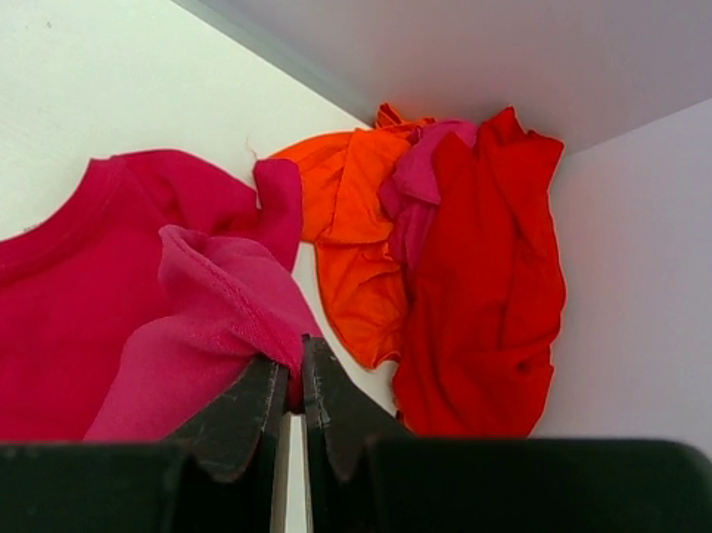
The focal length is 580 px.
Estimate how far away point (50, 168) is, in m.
0.464
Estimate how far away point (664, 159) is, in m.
0.522
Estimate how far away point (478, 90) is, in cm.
58.6
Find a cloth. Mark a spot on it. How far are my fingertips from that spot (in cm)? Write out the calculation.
Where the fingertips would meet: at (294, 348), depth ≈ 14.9 cm
Cloth: at (484, 321), depth ≈ 50.9 cm
Ahead = object depth - fingertip depth = 50.9 - 14.9 = 36.0 cm
Right of the fingertips ≈ 16.7 cm
Down from the fingertips ≈ 2.7 cm
Distance = √(ahead² + right² + down²) = √(36.0² + 16.7² + 2.7²) = 39.8 cm
